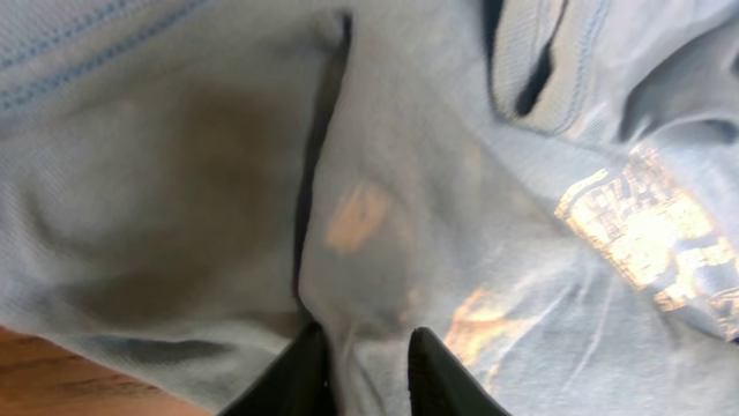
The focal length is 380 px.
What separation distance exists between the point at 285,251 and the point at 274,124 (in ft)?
0.109

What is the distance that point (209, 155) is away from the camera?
90 millimetres

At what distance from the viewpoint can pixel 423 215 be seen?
10.5 centimetres

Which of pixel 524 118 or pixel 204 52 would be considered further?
pixel 524 118

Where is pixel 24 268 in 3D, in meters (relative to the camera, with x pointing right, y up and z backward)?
(-0.074, -0.012, -0.079)

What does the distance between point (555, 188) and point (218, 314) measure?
4.33 inches

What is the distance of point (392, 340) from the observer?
111 millimetres

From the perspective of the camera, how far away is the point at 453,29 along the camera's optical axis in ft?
0.341

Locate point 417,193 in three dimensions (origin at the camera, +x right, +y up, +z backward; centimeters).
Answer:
(1.3, 0.4, -10.4)

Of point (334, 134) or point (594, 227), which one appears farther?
point (594, 227)

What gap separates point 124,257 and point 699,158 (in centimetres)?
19.0

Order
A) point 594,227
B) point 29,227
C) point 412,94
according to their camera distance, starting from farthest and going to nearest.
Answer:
1. point 594,227
2. point 412,94
3. point 29,227

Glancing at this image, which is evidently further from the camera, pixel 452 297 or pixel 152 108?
pixel 452 297

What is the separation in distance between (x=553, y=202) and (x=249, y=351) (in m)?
0.106

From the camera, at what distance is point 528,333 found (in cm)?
12.1

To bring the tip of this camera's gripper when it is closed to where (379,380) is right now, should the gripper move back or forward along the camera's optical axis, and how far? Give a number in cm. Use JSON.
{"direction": "forward", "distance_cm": 1.8}

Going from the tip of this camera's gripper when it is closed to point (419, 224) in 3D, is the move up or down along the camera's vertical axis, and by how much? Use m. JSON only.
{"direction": "up", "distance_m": 0.030}

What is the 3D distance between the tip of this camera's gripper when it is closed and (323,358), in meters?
0.012

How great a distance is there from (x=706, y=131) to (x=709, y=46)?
0.027m

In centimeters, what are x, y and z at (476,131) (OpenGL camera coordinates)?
(3.2, 2.4, -11.3)

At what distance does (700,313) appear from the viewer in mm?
157

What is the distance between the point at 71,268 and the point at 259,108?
0.182ft

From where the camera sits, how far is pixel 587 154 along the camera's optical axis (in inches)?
4.83

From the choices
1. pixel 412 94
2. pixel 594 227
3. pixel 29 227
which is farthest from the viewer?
pixel 594 227

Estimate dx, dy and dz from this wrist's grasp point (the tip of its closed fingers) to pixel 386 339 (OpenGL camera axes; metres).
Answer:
(0.005, -0.004, -0.015)

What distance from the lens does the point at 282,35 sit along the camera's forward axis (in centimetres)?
9.1

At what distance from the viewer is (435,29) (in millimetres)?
103
